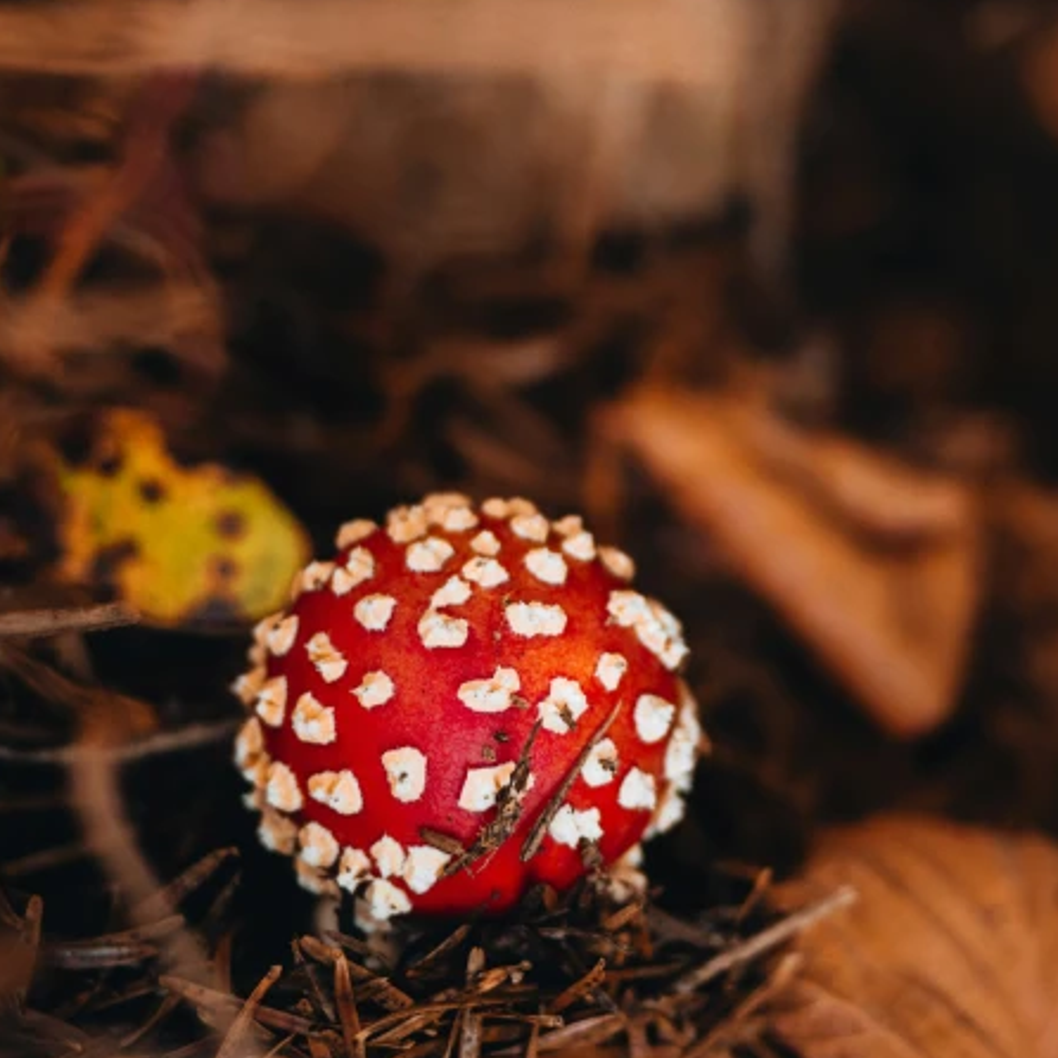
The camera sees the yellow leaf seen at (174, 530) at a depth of 6.9 inches.
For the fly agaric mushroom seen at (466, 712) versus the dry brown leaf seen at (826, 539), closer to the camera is the fly agaric mushroom.
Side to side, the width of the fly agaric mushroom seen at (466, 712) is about 1.6 inches.
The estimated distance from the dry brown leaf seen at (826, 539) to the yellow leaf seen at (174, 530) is 3.2 inches.
